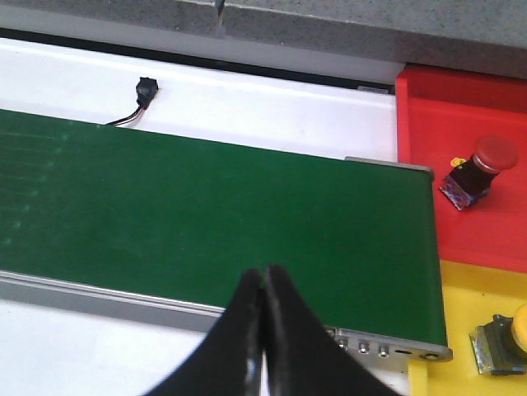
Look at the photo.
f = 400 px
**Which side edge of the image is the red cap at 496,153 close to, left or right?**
right

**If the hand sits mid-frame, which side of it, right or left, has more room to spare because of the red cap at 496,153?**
left

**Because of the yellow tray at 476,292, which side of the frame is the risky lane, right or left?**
right

